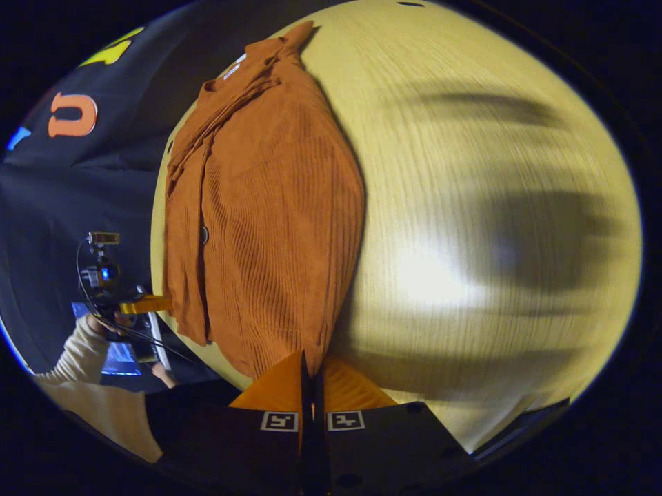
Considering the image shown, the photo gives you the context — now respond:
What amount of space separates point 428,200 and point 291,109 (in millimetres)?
139

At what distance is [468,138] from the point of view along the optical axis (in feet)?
0.277

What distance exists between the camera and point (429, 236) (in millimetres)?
99

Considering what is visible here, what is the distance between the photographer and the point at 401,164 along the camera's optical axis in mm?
107

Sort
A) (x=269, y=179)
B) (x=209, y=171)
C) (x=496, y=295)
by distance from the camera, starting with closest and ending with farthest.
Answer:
(x=496, y=295) → (x=269, y=179) → (x=209, y=171)

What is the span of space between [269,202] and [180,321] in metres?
0.292

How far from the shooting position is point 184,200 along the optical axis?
0.974 feet

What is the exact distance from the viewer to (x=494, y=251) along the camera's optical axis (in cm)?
7.9

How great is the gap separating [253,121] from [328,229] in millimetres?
175

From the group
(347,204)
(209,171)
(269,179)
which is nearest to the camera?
(347,204)

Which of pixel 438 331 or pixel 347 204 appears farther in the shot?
pixel 347 204

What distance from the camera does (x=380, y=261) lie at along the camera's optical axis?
113 mm

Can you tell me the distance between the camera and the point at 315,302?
0.119 m

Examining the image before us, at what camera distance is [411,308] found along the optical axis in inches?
3.98

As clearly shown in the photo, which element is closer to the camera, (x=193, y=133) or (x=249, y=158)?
(x=249, y=158)

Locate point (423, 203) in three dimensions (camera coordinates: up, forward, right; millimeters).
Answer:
(25, 101, 46)

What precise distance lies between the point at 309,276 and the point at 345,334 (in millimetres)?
45

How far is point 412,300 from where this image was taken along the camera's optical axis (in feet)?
0.333

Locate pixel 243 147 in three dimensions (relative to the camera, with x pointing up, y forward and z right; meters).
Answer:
(0.116, 0.189, -0.085)

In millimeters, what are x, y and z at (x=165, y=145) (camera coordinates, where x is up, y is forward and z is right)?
(499, 636, -677)

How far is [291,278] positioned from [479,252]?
110 millimetres

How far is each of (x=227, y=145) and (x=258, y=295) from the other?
0.663ft

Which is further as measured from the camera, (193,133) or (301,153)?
(193,133)
